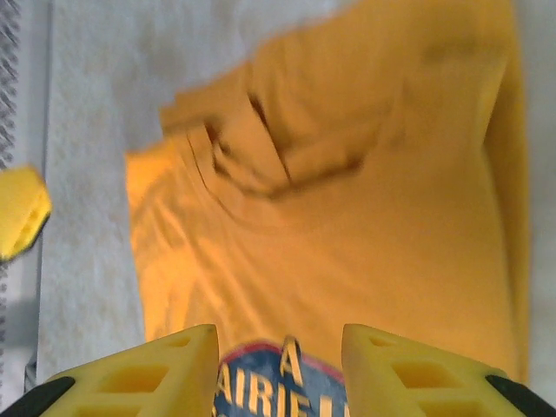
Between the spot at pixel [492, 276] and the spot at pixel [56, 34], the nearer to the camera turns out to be the spot at pixel [492, 276].
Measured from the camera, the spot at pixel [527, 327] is 13.3 cm away.
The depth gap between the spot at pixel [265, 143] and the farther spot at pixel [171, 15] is 12.4 cm.
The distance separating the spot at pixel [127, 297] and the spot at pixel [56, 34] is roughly 49.5 cm.
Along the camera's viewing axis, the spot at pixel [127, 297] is 37.2 cm out.
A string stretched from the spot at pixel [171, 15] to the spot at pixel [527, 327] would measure 36.6 cm.
